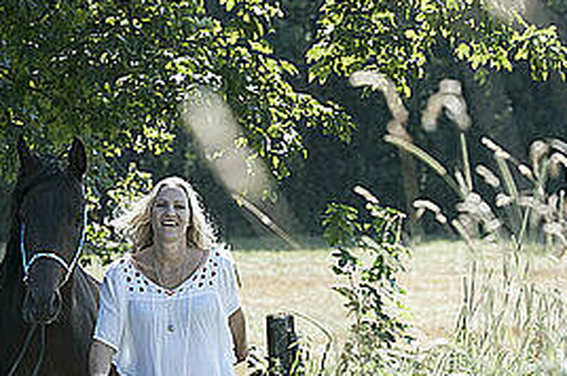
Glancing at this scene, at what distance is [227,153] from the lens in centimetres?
1815

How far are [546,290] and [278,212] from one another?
187 ft

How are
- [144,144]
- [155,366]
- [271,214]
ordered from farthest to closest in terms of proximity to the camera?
[271,214], [144,144], [155,366]

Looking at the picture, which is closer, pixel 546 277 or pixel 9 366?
pixel 546 277

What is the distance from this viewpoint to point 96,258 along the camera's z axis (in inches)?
876

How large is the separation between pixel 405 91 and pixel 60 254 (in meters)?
6.90

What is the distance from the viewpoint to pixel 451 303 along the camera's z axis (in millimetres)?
44706

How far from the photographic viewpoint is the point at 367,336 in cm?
1487

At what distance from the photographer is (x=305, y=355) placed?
15.8m

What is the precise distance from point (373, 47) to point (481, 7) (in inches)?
30.2

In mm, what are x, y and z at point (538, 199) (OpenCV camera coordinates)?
(668, 30, 7790)

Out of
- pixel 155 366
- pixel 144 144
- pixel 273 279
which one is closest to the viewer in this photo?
pixel 155 366

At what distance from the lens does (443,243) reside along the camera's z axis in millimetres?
72012

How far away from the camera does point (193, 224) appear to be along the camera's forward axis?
11.6 meters

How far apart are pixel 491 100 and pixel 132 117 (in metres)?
54.5

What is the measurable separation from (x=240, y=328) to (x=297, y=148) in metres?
7.23

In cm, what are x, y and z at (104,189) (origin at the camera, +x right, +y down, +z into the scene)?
(-108, 1, 1801)

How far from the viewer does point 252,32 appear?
19.3m

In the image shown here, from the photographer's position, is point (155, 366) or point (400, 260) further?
point (400, 260)

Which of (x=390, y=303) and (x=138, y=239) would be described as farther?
(x=390, y=303)

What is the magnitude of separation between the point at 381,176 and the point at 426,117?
6272 cm

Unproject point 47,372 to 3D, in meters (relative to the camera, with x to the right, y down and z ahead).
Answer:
(-1.00, 0.79, 12.64)

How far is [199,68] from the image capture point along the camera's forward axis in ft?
58.9
